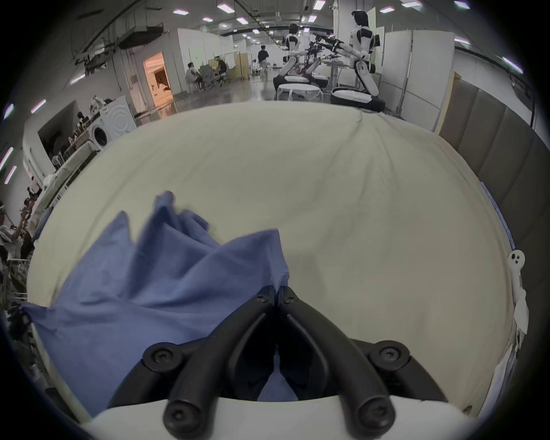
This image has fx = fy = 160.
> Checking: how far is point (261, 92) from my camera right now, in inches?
Approx. 120.0 in.
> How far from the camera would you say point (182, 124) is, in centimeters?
Approx. 46.4 cm.
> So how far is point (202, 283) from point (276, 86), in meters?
Approx. 3.725 m.
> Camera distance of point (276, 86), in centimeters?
Approx. 260.9 cm.
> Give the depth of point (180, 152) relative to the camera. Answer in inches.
Approx. 12.1 in.
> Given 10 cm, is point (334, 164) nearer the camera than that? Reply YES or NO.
NO.
